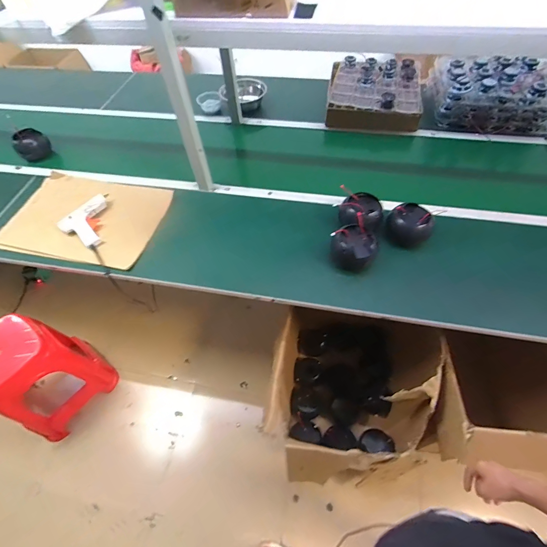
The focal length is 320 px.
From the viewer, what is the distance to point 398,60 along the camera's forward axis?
142.7cm

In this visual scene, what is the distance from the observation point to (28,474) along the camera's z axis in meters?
1.330

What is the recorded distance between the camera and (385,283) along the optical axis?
3.383ft

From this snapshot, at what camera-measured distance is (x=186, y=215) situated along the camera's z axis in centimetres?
119.9

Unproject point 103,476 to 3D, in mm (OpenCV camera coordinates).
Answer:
(-693, 825, 1296)

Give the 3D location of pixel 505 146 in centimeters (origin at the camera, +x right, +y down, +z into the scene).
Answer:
(90.3, -49.5, 123.6)

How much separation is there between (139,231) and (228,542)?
117.4 centimetres

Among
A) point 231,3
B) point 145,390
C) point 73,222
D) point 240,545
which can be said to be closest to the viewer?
point 231,3

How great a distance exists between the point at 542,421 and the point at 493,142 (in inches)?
39.79

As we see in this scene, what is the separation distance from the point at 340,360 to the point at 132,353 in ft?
3.555

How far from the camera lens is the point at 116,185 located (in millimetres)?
1147

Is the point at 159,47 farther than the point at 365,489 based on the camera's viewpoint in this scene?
No

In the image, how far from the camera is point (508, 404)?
3.474 feet

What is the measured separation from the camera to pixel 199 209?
1.188 meters

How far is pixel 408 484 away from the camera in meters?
1.124

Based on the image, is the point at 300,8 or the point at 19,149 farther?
the point at 19,149

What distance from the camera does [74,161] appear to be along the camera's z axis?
140.9 cm

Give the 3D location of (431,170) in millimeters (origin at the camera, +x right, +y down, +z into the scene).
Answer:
(688, -451, 1388)

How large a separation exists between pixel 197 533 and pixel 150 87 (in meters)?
1.922

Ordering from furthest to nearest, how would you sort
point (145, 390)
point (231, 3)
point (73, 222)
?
point (145, 390) > point (73, 222) > point (231, 3)

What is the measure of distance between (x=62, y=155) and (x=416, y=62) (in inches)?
62.65

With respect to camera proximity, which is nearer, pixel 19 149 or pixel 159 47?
pixel 159 47

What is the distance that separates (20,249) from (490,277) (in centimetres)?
153.2
